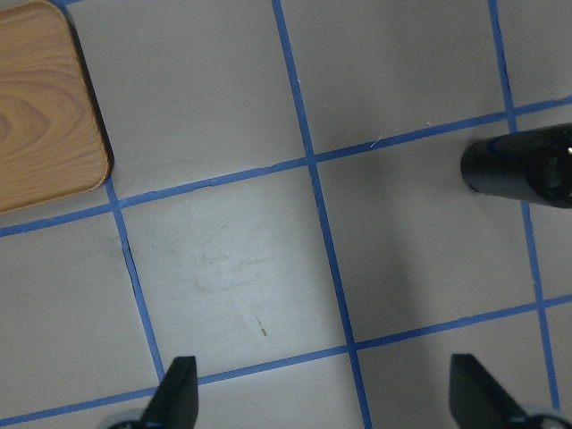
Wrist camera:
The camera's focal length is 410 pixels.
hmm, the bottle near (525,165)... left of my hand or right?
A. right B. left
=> A
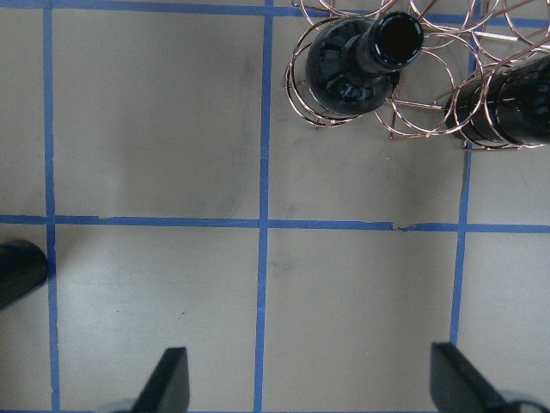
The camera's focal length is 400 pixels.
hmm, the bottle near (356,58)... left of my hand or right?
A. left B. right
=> B
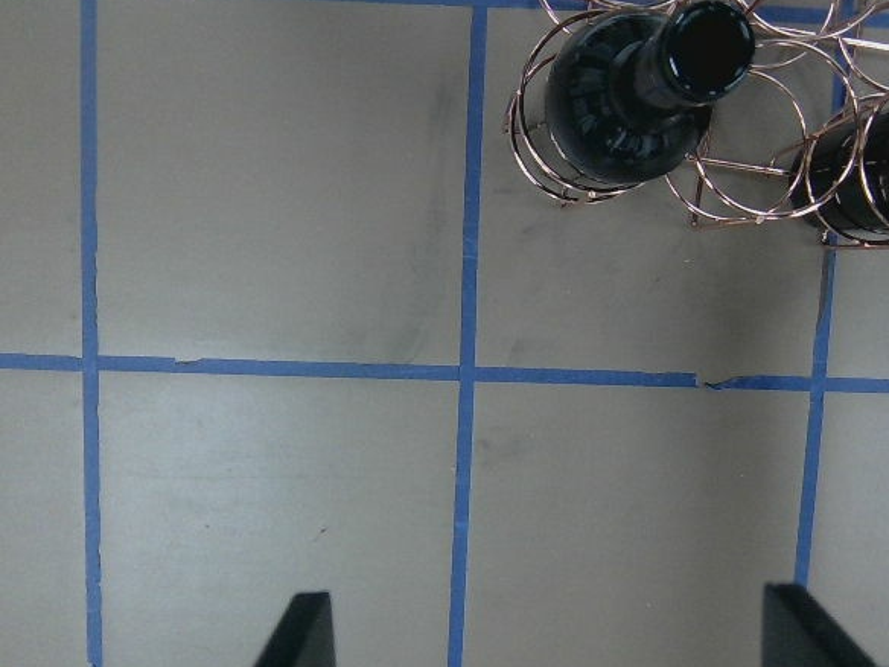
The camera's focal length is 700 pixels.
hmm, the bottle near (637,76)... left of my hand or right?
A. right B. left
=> A
